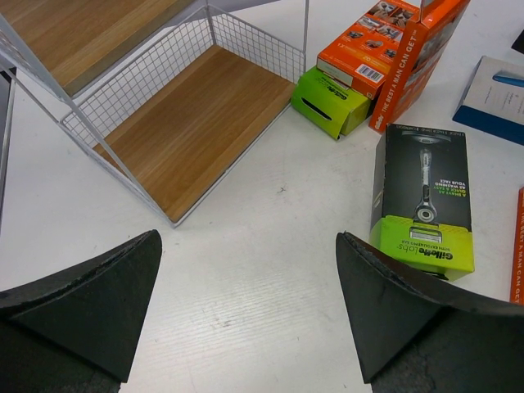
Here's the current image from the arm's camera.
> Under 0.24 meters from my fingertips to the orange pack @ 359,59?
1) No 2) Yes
1
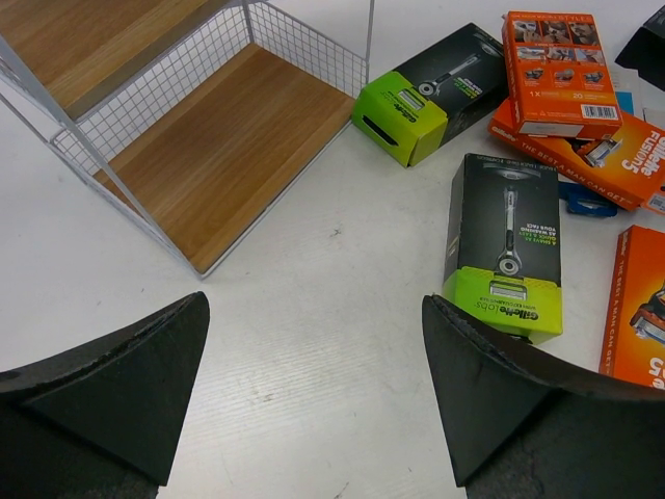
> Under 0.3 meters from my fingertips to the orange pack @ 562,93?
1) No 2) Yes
1
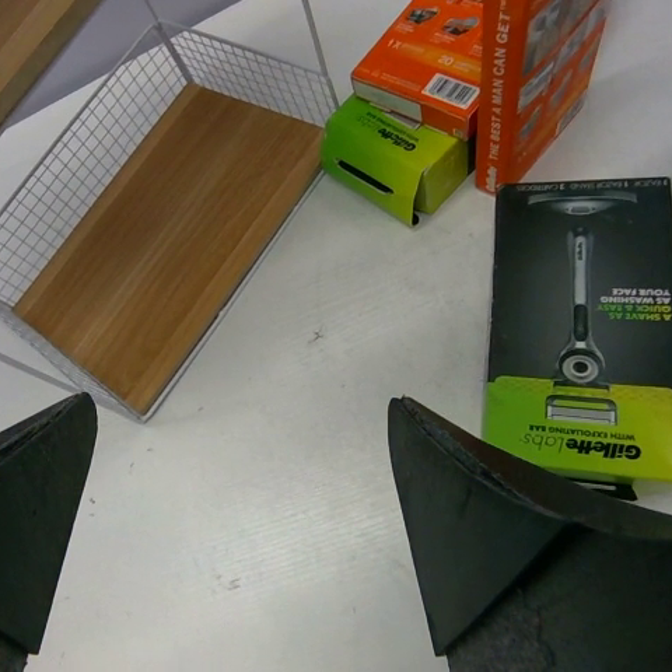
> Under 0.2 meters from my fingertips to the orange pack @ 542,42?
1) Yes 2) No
2
